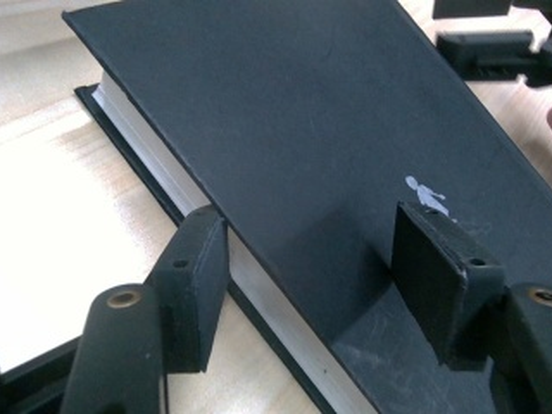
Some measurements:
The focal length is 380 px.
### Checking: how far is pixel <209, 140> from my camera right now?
It's 0.093 m away.

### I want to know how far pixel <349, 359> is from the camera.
Pixel <349, 359> sits about 0.088 m away.

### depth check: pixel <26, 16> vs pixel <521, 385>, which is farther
Pixel <26, 16> is further.

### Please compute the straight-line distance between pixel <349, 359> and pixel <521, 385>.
roughly 0.036 m

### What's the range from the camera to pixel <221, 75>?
It's about 0.101 m away.

